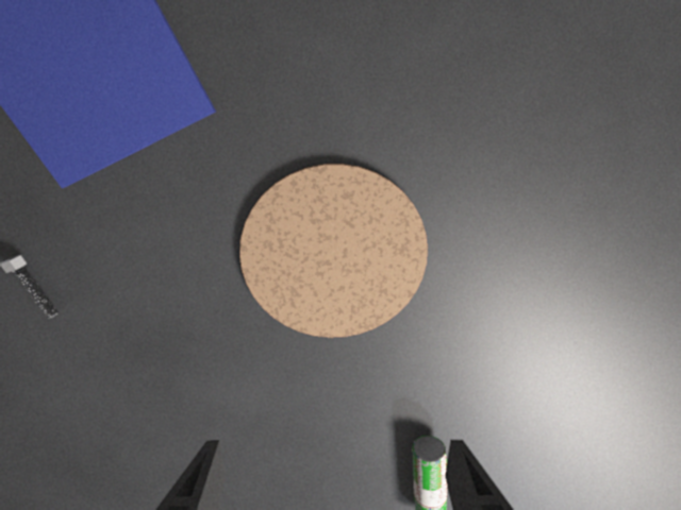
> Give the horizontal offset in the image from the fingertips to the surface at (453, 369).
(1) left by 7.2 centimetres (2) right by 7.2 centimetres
2
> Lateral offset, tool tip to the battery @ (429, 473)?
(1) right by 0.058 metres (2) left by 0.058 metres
1
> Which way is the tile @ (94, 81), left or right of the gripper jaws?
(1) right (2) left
2
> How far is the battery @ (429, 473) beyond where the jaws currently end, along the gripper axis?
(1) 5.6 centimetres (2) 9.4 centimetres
2
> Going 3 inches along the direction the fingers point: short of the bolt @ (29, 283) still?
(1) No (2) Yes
2
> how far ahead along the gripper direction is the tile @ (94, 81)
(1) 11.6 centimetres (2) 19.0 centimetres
1
